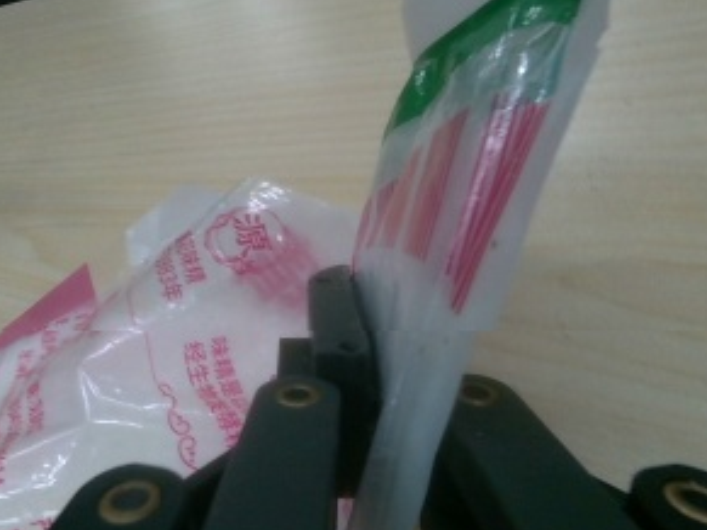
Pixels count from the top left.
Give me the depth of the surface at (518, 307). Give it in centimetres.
Around 14.4 centimetres.
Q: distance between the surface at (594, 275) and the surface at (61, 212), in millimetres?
222 millimetres or so.
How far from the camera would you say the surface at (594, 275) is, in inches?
Around 5.7 inches.
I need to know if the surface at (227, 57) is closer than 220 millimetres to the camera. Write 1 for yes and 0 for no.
0
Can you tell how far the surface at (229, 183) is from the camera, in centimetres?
Approximately 21.5 centimetres.
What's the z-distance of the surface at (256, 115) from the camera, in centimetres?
About 24.6 centimetres from the camera.
